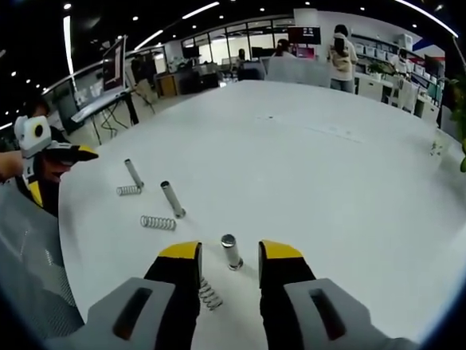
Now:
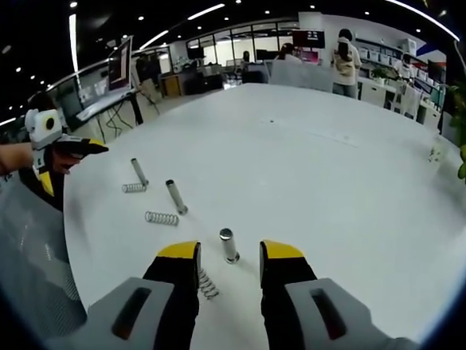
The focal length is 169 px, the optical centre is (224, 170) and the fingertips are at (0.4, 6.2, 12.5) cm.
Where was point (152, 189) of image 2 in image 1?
[147, 191]
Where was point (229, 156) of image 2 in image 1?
[226, 155]
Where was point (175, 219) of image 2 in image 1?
[172, 223]
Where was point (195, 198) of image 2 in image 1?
[193, 200]
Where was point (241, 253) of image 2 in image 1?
[244, 260]
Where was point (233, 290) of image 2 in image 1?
[236, 297]
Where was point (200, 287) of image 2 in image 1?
[202, 296]
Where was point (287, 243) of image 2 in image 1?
[286, 243]
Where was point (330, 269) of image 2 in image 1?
[330, 268]
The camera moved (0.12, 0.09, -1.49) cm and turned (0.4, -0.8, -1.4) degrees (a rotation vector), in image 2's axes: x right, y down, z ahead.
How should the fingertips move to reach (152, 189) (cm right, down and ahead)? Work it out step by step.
In image 1: (147, 191)
Lens distortion: small
Without the rotation = (147, 191) rotated by (-0.4, 0.8, 1.4) degrees = (149, 190)
Disparity in x = 149 - 152 = -3 px, too small to triangulate
Estimated depth ≈ 29.4 cm
Right of the camera ≈ -13.4 cm
Down from the camera ≈ 3.6 cm
From the fingertips = (right, down, depth) - fingertips = (-13.4, 3.6, 29.4) - (0.4, 6.2, 12.5) = (-13.8, -2.6, 16.9) cm
Between the fingers? no
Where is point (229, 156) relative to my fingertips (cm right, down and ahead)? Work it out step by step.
In image 1: (226, 155)
Lens distortion: small
Without the rotation = (226, 155) rotated by (-0.4, 0.8, 1.4) degrees = (229, 156)
Disparity in x = 229 - 229 = 0 px, too small to triangulate
Estimated depth ≈ 34.7 cm
Right of the camera ≈ 1.0 cm
Down from the camera ≈ -2.7 cm
From the fingertips = (right, down, depth) - fingertips = (1.0, -2.7, 34.7) - (0.4, 6.2, 12.5) = (0.6, -8.9, 22.2) cm
Between the fingers? no
